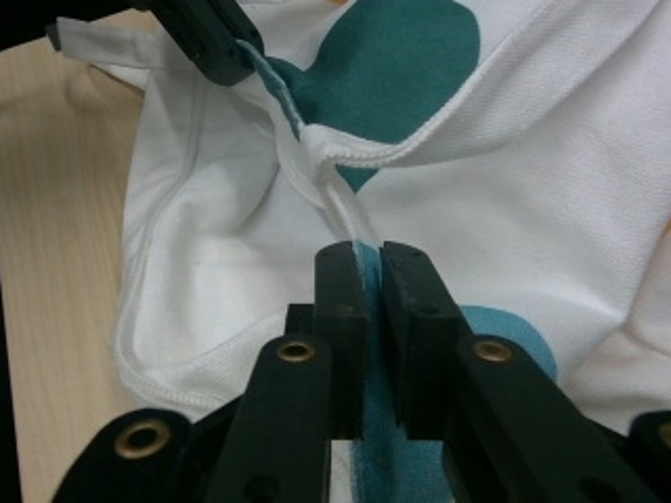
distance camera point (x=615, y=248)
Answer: 10.9 cm
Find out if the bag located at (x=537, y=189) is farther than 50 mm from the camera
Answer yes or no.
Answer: yes
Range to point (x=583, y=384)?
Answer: 14.0 cm
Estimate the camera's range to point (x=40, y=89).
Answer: 32.3 cm
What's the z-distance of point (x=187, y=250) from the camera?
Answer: 18.6 cm
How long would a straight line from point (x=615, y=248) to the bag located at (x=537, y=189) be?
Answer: 2.5 cm
